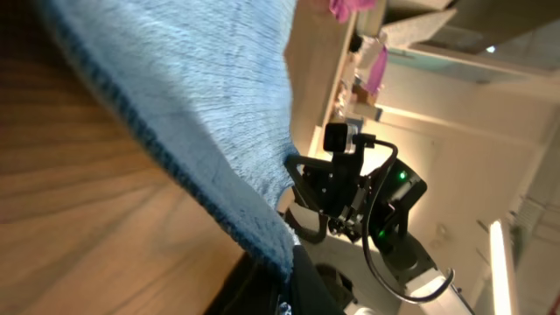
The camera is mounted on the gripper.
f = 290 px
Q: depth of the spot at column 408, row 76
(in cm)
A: 270.9
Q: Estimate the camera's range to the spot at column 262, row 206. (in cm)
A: 11.9
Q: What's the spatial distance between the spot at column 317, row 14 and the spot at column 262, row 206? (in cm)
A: 43.4
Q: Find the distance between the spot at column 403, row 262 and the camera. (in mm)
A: 370
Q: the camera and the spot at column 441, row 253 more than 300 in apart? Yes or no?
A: No.
